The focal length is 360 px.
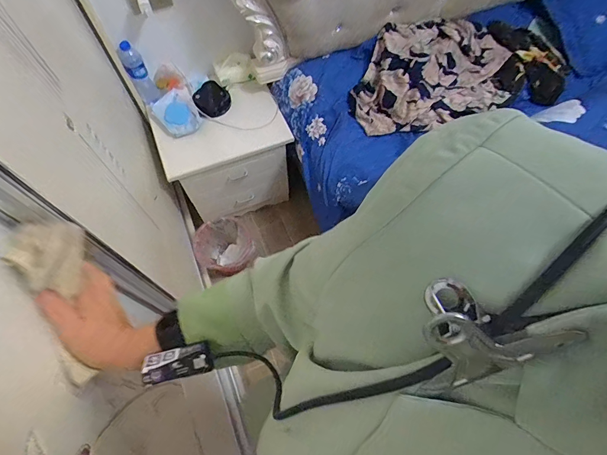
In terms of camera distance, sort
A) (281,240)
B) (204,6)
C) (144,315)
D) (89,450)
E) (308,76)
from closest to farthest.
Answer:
(89,450) → (144,315) → (204,6) → (308,76) → (281,240)

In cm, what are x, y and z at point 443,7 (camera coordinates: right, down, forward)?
(48.4, -76.2, 124.4)

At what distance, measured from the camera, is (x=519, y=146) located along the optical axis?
0.170 metres

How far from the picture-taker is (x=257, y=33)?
1179 millimetres

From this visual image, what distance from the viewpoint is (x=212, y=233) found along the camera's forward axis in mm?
1500

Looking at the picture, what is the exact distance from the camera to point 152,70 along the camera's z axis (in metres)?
1.315

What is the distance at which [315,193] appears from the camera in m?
1.323

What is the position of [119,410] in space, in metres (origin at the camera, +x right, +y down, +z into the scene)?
(-0.255, 0.255, 0.501)

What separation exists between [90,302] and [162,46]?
112.5cm

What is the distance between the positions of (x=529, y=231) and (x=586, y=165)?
0.147ft

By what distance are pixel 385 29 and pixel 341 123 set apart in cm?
37.8

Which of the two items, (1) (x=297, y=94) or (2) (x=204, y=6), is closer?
(2) (x=204, y=6)

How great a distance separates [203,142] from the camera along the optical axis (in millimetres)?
1406

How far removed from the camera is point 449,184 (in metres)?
0.173

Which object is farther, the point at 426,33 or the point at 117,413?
the point at 426,33

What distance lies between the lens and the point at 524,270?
14.8 cm

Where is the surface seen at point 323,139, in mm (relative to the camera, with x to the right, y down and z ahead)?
(72, -310, 1269)

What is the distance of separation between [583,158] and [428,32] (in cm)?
135.5

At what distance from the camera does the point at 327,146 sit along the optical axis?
4.167 feet

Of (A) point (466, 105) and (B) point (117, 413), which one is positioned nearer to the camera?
(B) point (117, 413)

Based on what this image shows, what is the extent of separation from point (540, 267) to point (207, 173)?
126.8 centimetres

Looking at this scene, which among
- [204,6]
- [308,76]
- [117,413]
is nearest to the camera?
[117,413]

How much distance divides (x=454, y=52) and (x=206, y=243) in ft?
3.929
